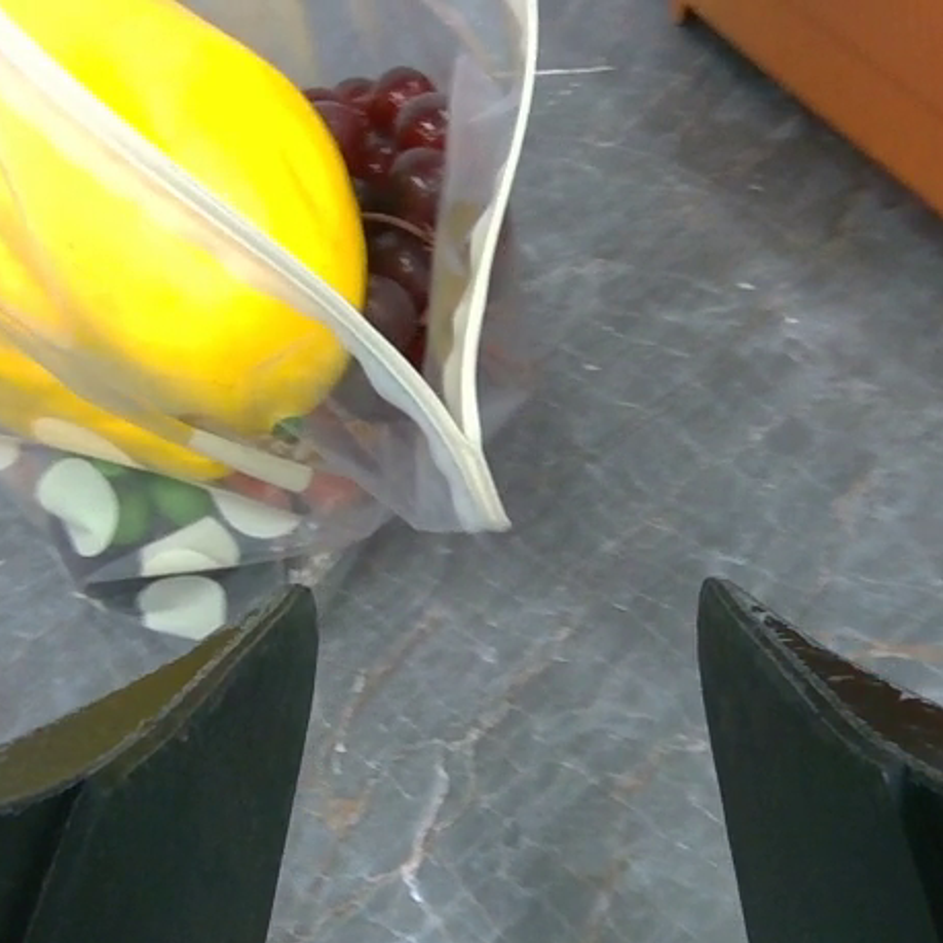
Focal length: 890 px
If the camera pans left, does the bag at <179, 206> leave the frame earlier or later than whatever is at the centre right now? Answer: later
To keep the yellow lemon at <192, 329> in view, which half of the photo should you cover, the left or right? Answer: right
